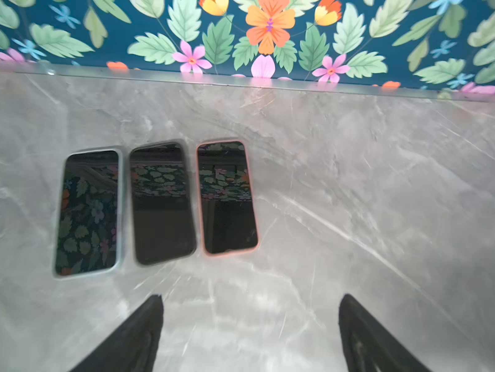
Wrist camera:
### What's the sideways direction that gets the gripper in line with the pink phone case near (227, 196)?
left

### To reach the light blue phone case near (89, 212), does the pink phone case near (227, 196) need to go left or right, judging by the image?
left

